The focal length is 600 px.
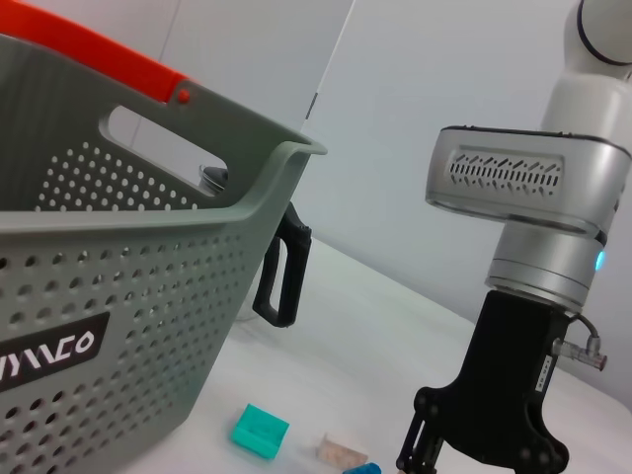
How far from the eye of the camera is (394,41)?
0.875 m

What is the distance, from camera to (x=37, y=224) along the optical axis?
176mm

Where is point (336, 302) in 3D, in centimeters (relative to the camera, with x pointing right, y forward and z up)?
(3.1, 71.5, -7.4)

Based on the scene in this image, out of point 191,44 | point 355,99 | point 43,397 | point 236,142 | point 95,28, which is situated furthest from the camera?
point 355,99

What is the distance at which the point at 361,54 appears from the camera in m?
0.894

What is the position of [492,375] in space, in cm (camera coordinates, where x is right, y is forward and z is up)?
(10.0, 33.3, -7.4)

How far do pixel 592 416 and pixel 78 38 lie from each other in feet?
2.214

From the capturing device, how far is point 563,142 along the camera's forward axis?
1.089 ft

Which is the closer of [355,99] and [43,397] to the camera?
[43,397]

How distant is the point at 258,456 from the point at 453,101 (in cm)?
62.7

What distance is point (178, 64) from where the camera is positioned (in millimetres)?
604

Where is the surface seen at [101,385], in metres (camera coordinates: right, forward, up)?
(-0.088, 0.255, -0.061)

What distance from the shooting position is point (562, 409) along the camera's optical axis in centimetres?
69.8

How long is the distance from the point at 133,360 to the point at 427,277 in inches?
26.91

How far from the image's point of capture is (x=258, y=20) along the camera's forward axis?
27.15 inches

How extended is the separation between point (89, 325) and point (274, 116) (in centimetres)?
64.4

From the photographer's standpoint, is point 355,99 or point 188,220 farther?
point 355,99

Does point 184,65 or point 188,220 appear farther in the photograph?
point 184,65

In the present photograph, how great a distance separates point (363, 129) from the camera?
0.907 m

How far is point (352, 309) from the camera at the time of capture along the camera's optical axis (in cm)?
71.6

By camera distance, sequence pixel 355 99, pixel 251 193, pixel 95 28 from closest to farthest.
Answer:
pixel 251 193, pixel 95 28, pixel 355 99

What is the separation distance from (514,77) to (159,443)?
27.03 inches

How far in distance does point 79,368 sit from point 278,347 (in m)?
0.315
